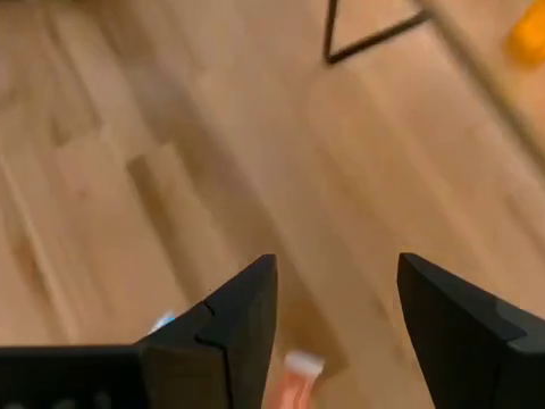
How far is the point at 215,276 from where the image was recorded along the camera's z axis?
0.299m

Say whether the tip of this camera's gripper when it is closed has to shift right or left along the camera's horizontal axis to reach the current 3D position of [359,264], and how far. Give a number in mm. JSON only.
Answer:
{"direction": "right", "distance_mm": 50}

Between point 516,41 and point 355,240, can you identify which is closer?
point 355,240

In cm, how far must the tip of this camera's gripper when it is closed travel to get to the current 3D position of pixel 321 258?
19.4

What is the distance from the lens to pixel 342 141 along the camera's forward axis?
32.6 centimetres

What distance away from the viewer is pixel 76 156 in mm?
334

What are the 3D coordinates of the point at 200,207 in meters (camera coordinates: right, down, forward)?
(-0.059, 0.002, 0.316)

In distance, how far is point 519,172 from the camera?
12.20 inches

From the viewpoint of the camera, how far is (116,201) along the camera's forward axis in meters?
0.321

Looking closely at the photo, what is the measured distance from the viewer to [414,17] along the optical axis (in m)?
0.357

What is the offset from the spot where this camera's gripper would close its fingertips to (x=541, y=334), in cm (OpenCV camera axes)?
(2.3, 0.3, -5.1)

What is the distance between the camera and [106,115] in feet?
1.128

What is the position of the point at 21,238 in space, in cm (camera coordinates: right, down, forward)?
(-20.2, 2.7, 31.7)

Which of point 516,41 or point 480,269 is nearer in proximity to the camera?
point 480,269

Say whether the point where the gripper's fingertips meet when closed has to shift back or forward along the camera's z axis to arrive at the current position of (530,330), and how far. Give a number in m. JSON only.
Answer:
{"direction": "back", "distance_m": 0.049}

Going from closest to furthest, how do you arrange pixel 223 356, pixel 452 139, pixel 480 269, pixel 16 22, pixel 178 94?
1. pixel 223 356
2. pixel 480 269
3. pixel 452 139
4. pixel 178 94
5. pixel 16 22

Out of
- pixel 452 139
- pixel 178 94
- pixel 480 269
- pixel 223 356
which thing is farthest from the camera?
pixel 178 94

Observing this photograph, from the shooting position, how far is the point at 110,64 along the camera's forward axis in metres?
0.358

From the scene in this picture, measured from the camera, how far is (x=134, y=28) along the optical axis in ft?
1.204

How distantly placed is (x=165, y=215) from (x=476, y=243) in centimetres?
26.2

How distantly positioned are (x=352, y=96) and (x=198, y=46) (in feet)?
0.508

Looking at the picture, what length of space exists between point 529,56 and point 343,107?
19.4cm

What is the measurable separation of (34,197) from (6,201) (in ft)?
0.074

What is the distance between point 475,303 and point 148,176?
29.8 cm

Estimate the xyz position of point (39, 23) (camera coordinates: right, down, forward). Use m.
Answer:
(-0.222, -0.174, 0.374)

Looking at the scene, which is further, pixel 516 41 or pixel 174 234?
pixel 516 41

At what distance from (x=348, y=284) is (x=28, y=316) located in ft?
0.812
